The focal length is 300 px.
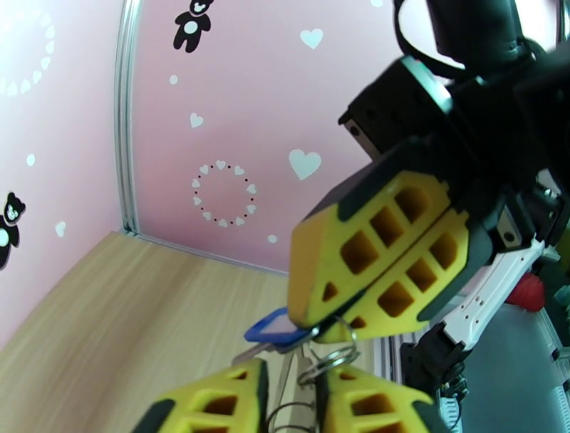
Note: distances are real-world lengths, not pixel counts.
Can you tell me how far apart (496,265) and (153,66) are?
31.59 inches

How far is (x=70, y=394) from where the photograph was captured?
0.31 m

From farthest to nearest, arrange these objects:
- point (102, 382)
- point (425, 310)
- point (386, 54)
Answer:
point (386, 54) > point (102, 382) > point (425, 310)

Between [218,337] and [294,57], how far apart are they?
1.824ft

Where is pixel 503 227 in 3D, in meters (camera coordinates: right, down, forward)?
(0.094, 0.002, 0.107)

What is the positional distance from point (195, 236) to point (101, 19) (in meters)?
0.63

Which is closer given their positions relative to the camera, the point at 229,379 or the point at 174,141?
the point at 229,379

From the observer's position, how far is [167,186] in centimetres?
71.6

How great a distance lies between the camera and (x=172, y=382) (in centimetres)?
39.4

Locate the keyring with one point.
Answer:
(333,355)

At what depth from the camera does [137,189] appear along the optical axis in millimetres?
737

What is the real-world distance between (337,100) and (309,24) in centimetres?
17.4

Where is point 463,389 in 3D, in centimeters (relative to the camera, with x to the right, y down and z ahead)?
(32.6, 31.6, 42.2)

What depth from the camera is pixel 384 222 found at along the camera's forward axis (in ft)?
0.29

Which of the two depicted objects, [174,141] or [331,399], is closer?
[331,399]

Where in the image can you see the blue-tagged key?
[274, 330]

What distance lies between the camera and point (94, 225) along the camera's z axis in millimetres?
635

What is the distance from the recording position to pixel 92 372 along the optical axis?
361 mm

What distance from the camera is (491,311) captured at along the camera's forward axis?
0.35 metres
